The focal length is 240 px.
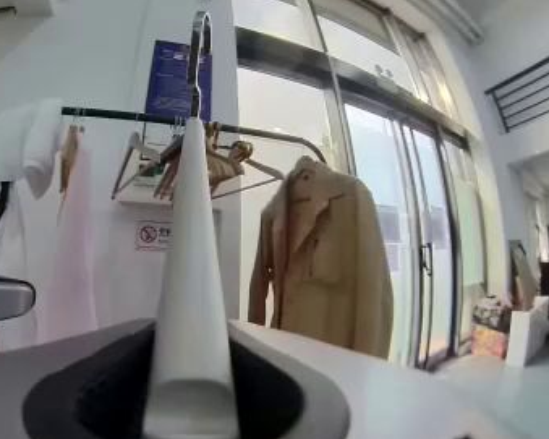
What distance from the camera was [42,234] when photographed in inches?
25.14

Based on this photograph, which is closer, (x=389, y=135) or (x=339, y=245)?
(x=339, y=245)

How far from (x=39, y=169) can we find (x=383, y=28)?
12.636 ft

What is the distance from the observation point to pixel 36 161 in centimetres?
37.1

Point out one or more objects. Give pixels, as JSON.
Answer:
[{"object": "hanger", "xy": [224, 167]}]

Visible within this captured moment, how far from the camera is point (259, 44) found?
1.529 metres

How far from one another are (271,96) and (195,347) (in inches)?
69.58

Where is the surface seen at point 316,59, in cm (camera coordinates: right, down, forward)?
(39.0, -120.0, 173.4)

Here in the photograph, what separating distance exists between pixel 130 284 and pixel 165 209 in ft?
1.070

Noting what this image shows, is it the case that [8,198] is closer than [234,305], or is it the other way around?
[8,198]

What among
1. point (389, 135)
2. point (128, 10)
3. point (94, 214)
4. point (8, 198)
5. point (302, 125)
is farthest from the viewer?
point (389, 135)

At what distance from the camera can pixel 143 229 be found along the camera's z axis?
0.845 m

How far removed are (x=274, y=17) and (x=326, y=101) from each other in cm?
102.2

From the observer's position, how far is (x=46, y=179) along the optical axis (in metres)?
0.421

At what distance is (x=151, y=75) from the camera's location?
0.911 metres

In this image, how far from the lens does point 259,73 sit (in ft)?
5.251

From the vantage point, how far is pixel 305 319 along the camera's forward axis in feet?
2.252

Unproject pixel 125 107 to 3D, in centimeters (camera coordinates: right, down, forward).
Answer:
(-61.2, -48.8, 84.8)
